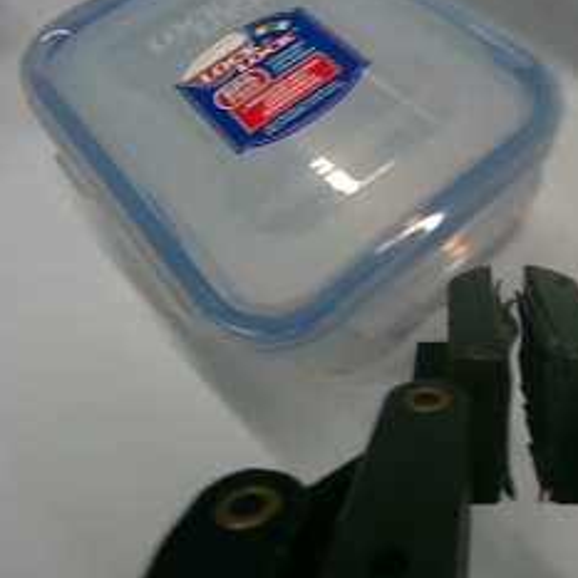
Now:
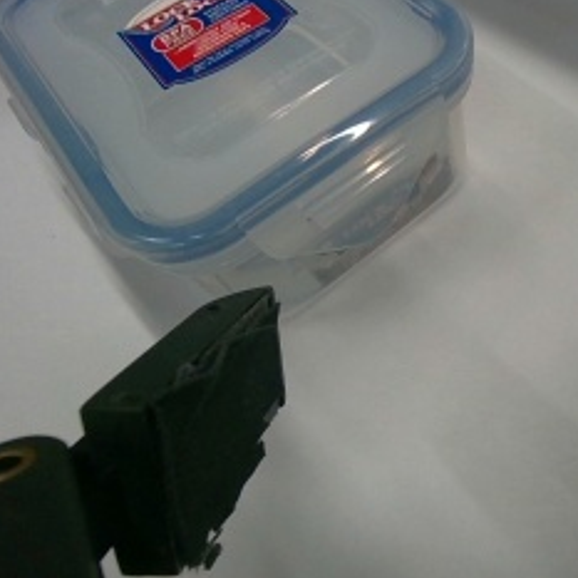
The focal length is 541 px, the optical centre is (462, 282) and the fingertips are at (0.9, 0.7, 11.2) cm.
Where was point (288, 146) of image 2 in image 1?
[384, 220]
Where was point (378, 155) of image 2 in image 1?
[471, 223]
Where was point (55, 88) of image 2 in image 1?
[114, 148]
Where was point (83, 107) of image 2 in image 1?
[149, 173]
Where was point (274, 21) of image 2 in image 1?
[346, 72]
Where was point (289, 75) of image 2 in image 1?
[373, 137]
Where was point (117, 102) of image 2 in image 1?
[187, 168]
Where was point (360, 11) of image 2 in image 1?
[440, 61]
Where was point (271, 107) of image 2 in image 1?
[359, 175]
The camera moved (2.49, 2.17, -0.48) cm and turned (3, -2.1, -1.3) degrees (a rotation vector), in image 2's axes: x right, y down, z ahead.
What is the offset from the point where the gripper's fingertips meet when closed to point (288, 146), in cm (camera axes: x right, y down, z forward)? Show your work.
Match in image 1: (384, 220)
Lens distortion: small
With the camera's turn undone = (384, 220) rotated by (-3, 2.1, 1.3) degrees = (406, 247)
Parallax in x = 406 - 288 = 118 px
Pixels from centre = 406 - 462 = -56 px
Depth = (focal length × move right - pixels from centre × move ahead) / parallax = (541 × 2.49 - (-56) × (-0.48)) / 118 = (1347.09 - 26.88) / 118 = 1320.21 / 118 = 11.2 cm
Right of the camera = (x - centre x) × depth / focal length = (288 - 462) × 11.2 / 541 = -3.6 cm
Down from the camera = (y - centre y) × depth / focal length = (146 - 282) × 11.2 / 541 = -2.8 cm
From the fingertips = (right, down, depth) - fingertips = (-3.6, -2.8, 11.2) - (0.9, 0.7, 11.2) = (-4.5, -3.5, 0.0) cm
Between the fingers? no
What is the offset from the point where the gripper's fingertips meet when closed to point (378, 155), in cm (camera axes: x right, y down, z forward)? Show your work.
Match in image 1: (471, 223)
Lens distortion: small
With the camera's turn undone = (471, 223) rotated by (-3, 2.1, 1.3) degrees = (492, 252)
Parallax in x = 492 - 378 = 114 px
Pixels from centre = 492 - 462 = 30 px
Depth = (focal length × move right - pixels from centre × move ahead) / parallax = (541 × 2.49 - 30 × (-0.48)) / 114 = (1347.09 - (-14.4)) / 114 = 1361.49 / 114 = 11.9 cm
Right of the camera = (x - centre x) × depth / focal length = (378 - 462) × 11.9 / 541 = -1.8 cm
Down from the camera = (y - centre y) × depth / focal length = (155 - 282) × 11.9 / 541 = -2.8 cm
From the fingertips = (right, down, depth) - fingertips = (-1.8, -2.8, 11.9) - (0.9, 0.7, 11.2) = (-2.7, -3.5, 0.7) cm
Between the fingers? no
